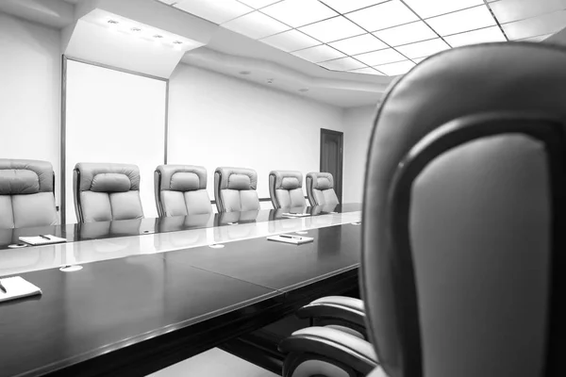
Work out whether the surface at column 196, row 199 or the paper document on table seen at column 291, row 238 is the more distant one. The surface at column 196, row 199
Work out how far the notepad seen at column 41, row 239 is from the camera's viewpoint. 2.86 m
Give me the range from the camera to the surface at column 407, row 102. 1.58 m
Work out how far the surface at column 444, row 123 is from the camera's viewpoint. 1.55 m
